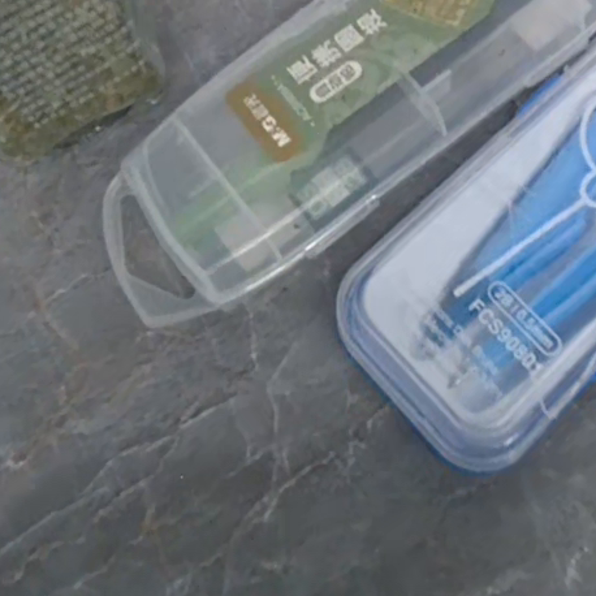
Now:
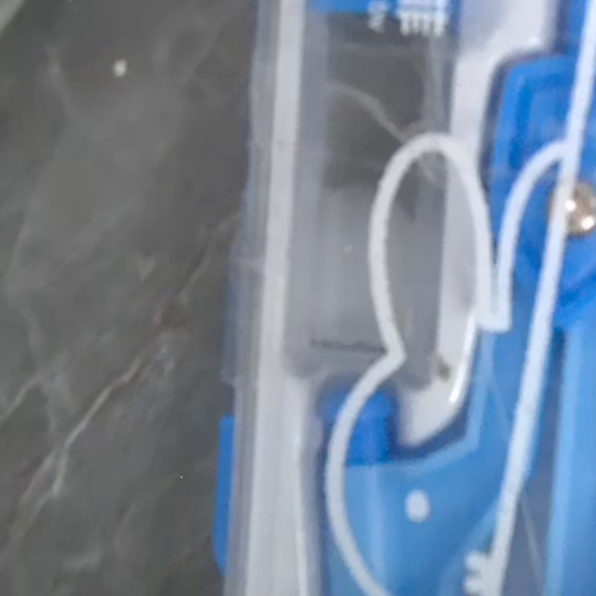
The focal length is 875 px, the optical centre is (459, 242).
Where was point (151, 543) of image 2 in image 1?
[315, 566]
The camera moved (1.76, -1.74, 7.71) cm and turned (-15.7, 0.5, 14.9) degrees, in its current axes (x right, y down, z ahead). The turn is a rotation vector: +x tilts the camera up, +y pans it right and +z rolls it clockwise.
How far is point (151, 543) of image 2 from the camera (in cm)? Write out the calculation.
In image 1: (315, 566)
Lens distortion: small, but non-square pixels can throw off triangulation
Depth by eye ≈ 10.7 cm
